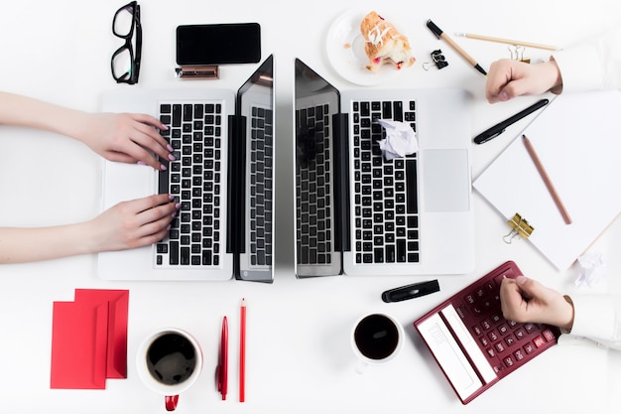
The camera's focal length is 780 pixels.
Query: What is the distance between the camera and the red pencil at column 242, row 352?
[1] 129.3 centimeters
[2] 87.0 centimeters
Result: 1
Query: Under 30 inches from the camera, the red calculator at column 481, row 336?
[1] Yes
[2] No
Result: 2
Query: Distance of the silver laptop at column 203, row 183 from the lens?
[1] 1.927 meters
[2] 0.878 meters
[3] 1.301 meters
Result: 3
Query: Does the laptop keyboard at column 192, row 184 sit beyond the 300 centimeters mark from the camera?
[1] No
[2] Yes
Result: 1
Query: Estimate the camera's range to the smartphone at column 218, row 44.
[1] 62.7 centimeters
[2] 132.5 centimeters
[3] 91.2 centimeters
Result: 2
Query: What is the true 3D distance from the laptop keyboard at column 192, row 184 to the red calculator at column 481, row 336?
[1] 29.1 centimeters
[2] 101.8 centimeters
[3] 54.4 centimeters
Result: 3
